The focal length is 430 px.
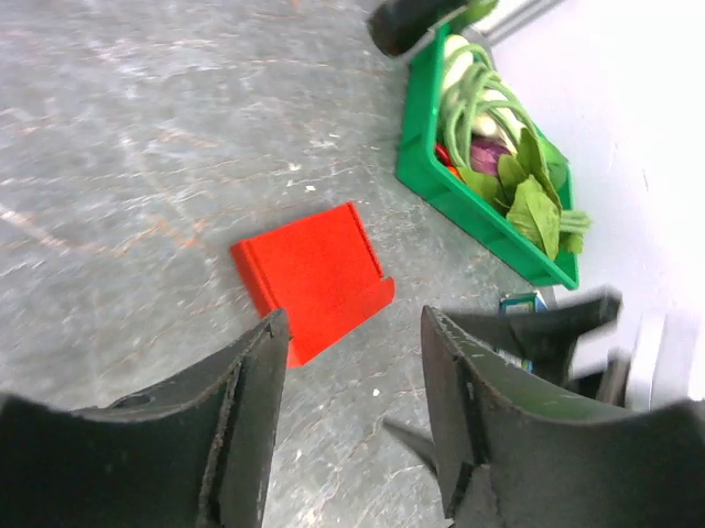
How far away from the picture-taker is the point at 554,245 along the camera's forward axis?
24.77 inches

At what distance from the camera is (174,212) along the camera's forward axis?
314mm

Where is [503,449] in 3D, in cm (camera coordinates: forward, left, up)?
(6.6, -2.2, -2.8)

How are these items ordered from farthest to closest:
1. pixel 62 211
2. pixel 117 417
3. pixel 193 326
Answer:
pixel 193 326, pixel 62 211, pixel 117 417

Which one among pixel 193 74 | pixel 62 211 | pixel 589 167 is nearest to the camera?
pixel 62 211

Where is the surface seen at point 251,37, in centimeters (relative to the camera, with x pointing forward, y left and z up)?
(40.5, 10.2, 21.5)

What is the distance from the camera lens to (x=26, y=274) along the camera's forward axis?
0.246 metres

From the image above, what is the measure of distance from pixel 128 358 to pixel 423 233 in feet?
1.137

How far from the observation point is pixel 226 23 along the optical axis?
0.389 meters

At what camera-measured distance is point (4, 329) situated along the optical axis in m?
0.234

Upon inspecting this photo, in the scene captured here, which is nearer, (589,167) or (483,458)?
(483,458)

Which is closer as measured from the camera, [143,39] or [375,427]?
[143,39]

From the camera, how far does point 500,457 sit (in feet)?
0.222

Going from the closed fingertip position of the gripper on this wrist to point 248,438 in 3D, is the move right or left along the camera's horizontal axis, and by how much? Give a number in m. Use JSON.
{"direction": "left", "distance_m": 0.023}

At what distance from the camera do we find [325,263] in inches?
14.54

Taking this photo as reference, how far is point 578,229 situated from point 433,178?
32.7 cm

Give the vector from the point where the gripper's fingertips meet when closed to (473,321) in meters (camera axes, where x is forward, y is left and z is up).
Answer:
(0.166, -0.085, -0.022)

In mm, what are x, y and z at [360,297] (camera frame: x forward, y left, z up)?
(389, -1, -29)

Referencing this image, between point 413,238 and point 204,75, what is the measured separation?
27.2 cm

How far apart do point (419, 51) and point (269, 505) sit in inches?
22.38

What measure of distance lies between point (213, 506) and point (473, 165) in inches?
21.47

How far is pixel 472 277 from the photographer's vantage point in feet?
1.865

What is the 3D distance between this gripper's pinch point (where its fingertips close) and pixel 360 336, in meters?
0.267

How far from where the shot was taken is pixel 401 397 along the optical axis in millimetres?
428

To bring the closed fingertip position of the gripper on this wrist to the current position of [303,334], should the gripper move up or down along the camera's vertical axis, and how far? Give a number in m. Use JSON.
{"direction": "down", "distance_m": 0.035}

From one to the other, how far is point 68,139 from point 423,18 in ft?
1.332

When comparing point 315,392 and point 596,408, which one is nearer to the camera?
point 596,408
